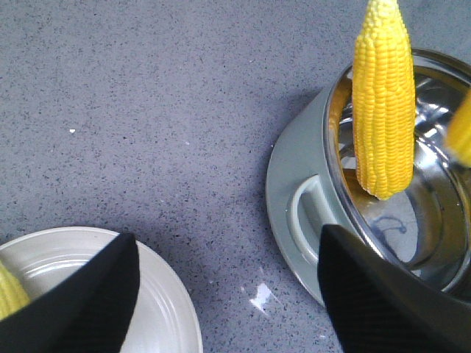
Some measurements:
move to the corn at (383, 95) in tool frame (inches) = right 4.8, up 0.6, forward 6.8
